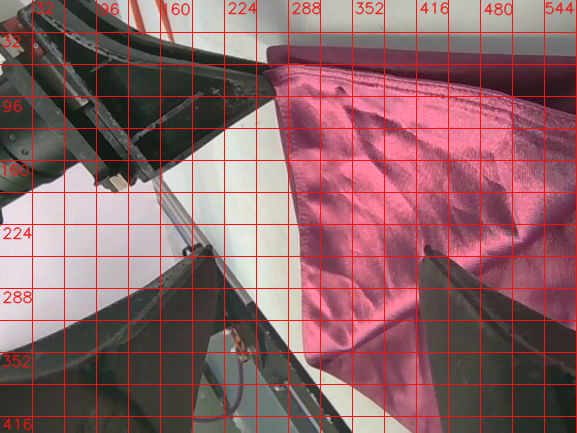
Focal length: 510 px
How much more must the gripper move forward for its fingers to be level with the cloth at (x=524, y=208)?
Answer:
Around 19 mm to go.
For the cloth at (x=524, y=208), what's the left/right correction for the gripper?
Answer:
Looks like 68 mm to the right.
